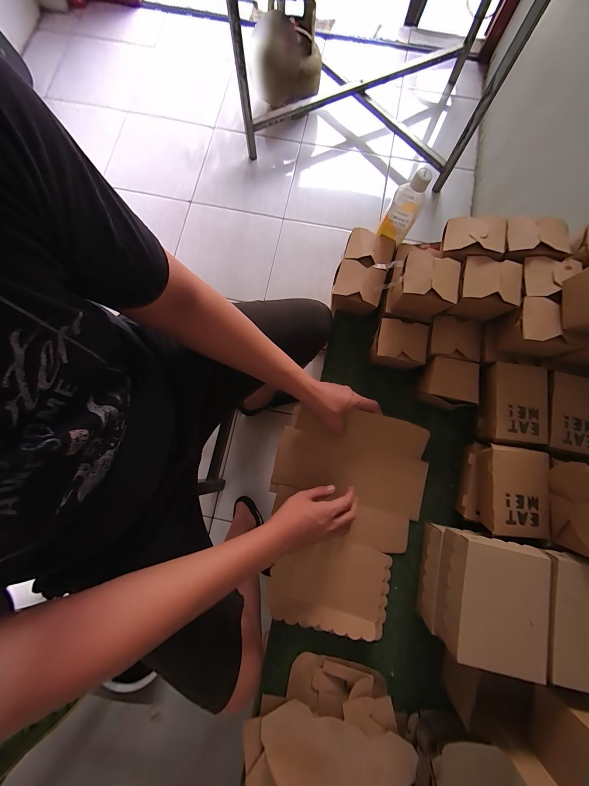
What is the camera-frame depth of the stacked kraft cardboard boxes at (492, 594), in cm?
48.2
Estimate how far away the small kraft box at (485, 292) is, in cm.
52.6
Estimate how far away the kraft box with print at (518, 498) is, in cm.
51.8
